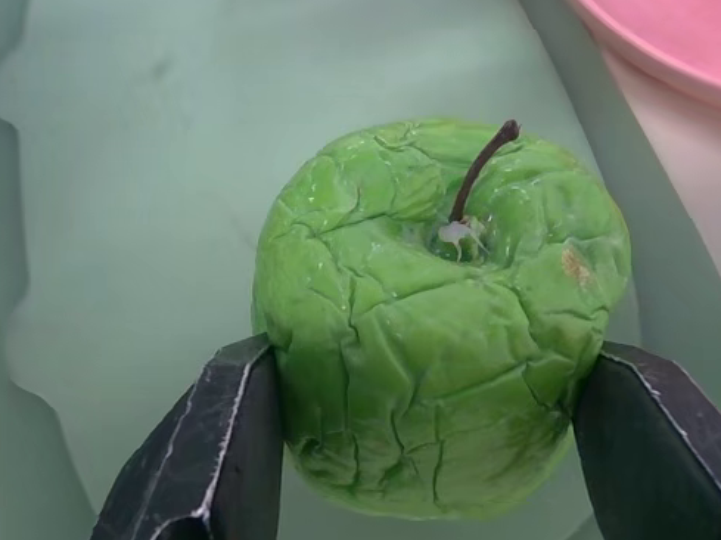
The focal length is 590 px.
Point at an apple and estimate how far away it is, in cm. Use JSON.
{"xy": [441, 273], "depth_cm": 8.2}
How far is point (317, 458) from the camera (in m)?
0.091
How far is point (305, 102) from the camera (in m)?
0.188
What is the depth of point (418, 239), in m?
0.089
